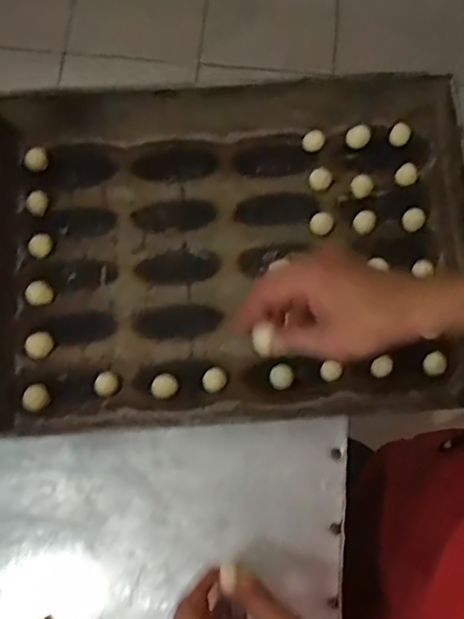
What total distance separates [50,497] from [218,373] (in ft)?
0.672

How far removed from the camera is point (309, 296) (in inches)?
17.28

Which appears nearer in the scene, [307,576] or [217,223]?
[307,576]

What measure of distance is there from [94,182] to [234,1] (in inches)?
64.31

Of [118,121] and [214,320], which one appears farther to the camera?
[118,121]

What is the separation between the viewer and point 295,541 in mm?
528

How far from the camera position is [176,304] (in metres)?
0.601

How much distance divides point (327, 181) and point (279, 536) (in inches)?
15.08

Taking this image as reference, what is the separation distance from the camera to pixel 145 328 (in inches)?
23.50

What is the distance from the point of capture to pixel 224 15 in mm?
2065

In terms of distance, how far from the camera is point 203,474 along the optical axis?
0.532 m

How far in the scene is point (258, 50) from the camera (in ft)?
6.984

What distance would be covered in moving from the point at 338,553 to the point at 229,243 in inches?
13.52

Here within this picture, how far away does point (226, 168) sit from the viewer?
2.135ft

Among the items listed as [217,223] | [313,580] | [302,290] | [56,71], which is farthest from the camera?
[56,71]

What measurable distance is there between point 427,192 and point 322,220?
12.2cm

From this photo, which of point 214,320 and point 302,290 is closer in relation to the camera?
point 302,290

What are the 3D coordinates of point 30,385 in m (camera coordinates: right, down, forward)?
(-0.203, 0.078, 0.572)

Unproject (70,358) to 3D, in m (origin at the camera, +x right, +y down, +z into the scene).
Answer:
(-0.167, 0.053, 0.591)

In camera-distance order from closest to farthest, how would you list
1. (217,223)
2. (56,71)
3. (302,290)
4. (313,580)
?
(302,290), (313,580), (217,223), (56,71)

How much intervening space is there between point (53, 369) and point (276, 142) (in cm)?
34.8

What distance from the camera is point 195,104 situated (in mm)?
649

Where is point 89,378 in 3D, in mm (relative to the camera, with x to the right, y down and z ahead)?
(-147, 72, 584)
